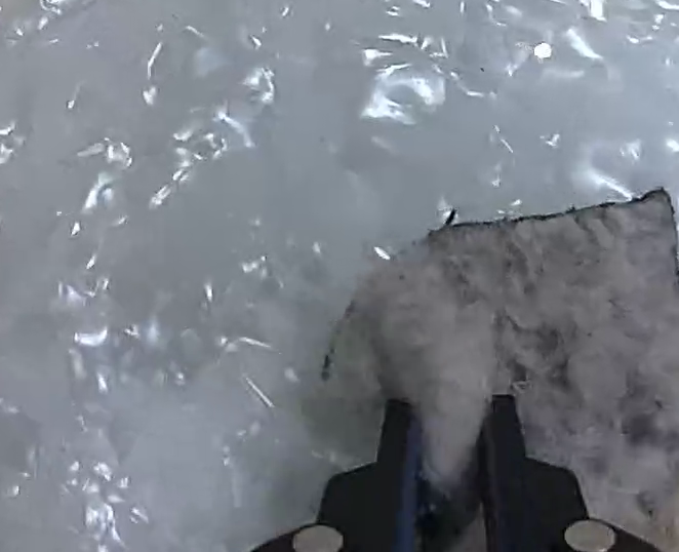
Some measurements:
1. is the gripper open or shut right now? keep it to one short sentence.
the gripper is partly open, with a gap between its two jaws.
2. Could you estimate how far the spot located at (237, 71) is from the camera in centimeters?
15.1
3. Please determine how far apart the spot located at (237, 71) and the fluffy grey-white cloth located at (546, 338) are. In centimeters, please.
10.0
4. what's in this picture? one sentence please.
a dark two-jawed gripper is at a fuzzy grey piece of material lying on a shiny, wrinkled, pale plastic-looking surface.
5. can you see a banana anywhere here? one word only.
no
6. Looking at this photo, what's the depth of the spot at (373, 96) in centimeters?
14.6
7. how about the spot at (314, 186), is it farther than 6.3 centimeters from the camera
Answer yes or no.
Yes
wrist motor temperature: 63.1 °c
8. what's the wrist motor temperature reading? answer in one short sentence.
the wrist motor temperature reads 63.1 °c.
